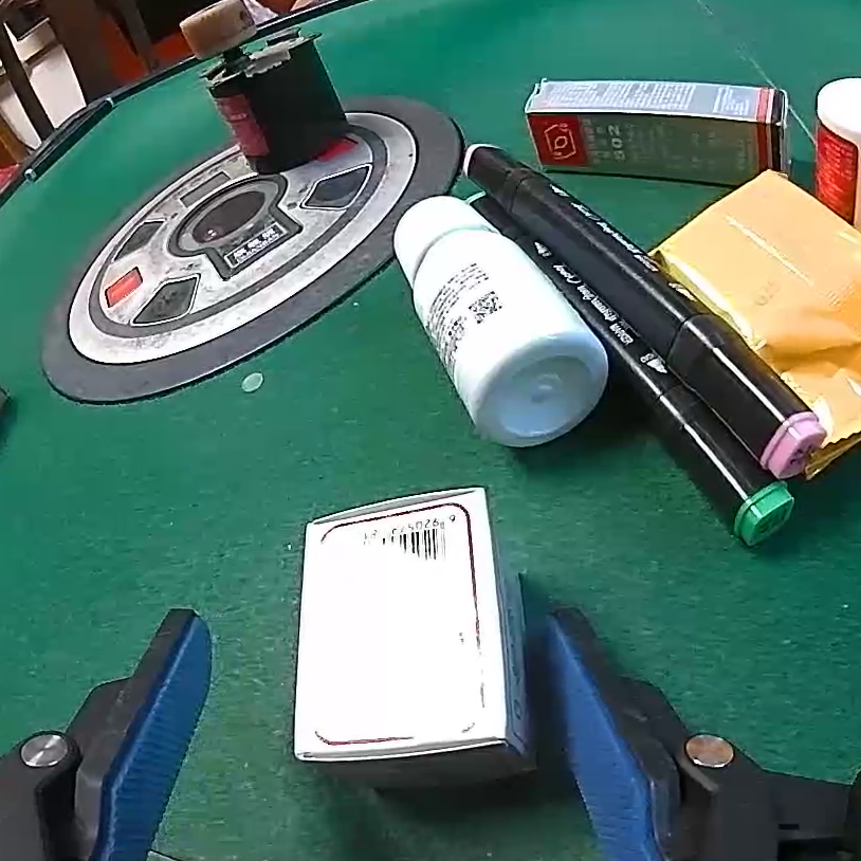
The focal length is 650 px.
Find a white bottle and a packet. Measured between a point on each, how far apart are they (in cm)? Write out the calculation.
White bottle: at (520, 354), depth ≈ 13.3 cm
Packet: at (838, 321), depth ≈ 11.4 cm
Difference in the image plane ≈ 7.1 cm
Depth difference = 13.3 − 11.4 = 1.9 cm
Total distance = √(difference in the image plane² + depth difference²) = √(7.1² + 1.9²) = 7.3 cm
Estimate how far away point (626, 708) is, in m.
0.08
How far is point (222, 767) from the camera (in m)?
0.14
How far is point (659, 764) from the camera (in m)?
0.07
